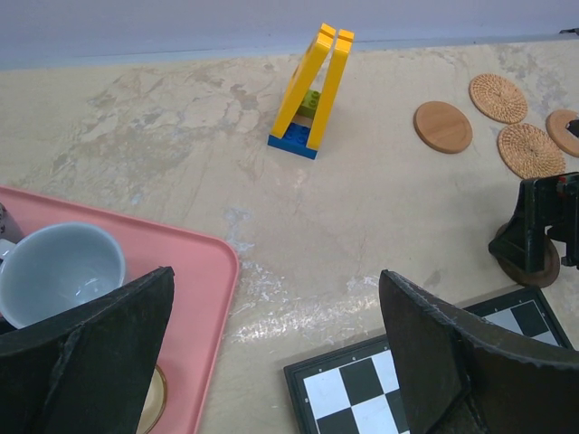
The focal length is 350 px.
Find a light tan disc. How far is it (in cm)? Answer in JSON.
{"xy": [441, 124], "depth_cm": 51.5}
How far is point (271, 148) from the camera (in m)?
0.45
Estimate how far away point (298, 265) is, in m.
0.40
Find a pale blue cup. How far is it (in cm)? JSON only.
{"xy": [65, 266], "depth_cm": 29.9}
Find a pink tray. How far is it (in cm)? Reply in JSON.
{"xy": [204, 262], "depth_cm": 37.6}
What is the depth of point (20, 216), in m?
0.36
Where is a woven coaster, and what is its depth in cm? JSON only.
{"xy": [495, 95], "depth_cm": 56.3}
